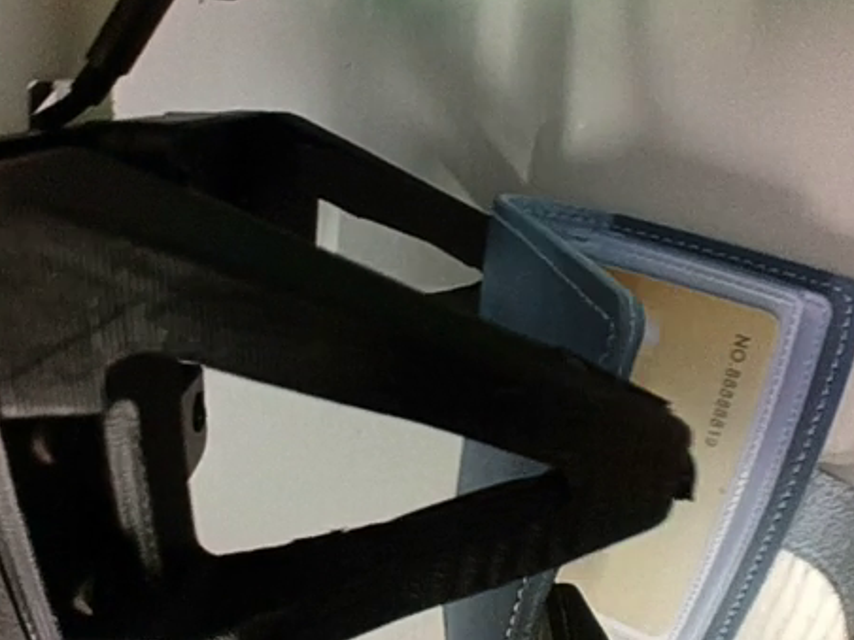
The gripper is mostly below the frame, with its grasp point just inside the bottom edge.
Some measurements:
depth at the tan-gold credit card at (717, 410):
12.4 cm
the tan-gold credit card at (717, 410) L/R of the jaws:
right
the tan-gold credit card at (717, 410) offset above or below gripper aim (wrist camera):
up by 1.2 cm
